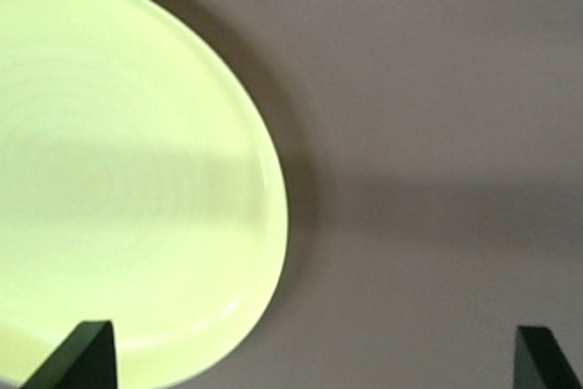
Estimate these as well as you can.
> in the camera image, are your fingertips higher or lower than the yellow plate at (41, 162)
lower
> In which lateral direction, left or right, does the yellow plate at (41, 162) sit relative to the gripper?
left
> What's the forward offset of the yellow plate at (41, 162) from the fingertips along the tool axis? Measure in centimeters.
11.1 cm
